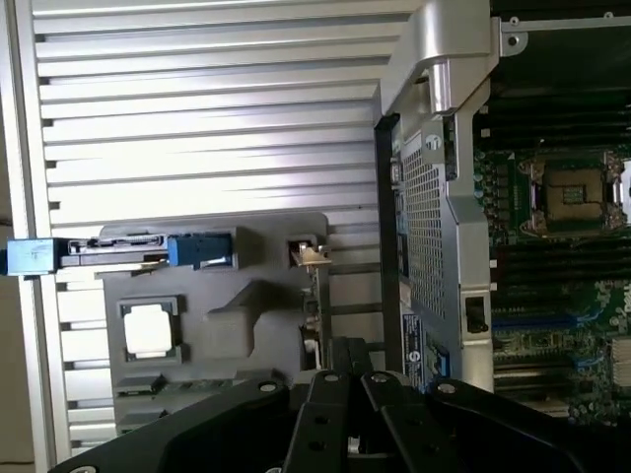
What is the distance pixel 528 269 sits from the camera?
0.359 meters

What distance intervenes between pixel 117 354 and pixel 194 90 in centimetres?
26.0

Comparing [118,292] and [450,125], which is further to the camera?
[118,292]

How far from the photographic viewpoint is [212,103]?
364mm

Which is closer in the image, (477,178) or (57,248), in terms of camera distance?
(57,248)

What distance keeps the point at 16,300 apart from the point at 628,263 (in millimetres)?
1463

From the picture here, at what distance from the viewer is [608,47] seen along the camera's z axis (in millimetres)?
250

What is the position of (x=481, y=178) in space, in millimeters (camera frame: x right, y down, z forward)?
(152, -57, 353)

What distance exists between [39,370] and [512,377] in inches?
17.83

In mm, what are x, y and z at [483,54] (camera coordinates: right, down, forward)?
(89, -98, 202)

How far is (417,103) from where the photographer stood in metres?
0.306

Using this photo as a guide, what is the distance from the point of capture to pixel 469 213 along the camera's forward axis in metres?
0.208

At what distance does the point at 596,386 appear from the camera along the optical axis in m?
0.366

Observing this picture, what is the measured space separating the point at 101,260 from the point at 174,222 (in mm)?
155

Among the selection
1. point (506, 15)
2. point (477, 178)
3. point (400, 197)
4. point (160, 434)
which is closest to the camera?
point (160, 434)

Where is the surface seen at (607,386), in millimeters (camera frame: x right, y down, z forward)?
(279, 139, 365)

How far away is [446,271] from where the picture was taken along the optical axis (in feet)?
0.732

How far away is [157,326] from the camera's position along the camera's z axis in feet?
1.149

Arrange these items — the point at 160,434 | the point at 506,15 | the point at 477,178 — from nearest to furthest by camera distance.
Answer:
the point at 160,434, the point at 506,15, the point at 477,178

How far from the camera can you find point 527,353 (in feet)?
1.198

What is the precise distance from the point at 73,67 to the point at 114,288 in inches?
8.35

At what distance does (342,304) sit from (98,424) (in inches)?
10.51

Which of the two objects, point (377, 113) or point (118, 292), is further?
point (118, 292)
